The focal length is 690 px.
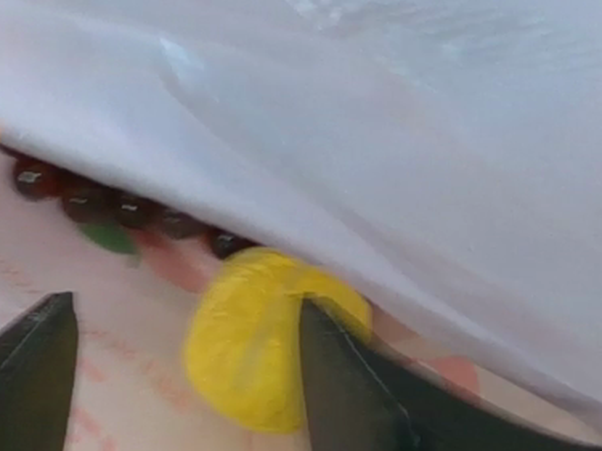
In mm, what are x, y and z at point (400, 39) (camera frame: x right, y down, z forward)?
(39, -75, 290)

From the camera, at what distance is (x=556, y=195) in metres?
0.281

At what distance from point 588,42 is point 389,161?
0.288 feet

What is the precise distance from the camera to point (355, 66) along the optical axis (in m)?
0.287

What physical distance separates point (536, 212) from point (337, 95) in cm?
8.8

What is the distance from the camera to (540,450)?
0.239 feet

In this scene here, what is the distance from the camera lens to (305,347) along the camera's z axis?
135 mm

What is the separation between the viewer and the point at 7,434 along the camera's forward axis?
0.090 metres

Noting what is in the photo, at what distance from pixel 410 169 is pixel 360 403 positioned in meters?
0.194

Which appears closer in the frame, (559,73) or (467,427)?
(467,427)

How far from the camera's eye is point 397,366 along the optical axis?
0.348 feet

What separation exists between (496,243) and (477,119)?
0.161ft

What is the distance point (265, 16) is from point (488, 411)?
23.0 cm

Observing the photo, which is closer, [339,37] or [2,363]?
[2,363]

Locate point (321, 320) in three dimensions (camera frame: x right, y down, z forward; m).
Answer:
(0.003, 0.017, 0.128)

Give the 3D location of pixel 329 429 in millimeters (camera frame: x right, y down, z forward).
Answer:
(4, 33, 115)

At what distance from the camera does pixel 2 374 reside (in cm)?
9.3

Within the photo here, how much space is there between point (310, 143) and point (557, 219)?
0.319 feet

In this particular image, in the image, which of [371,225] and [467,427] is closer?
[467,427]

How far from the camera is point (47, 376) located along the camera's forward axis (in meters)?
0.117

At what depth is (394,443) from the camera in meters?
0.080
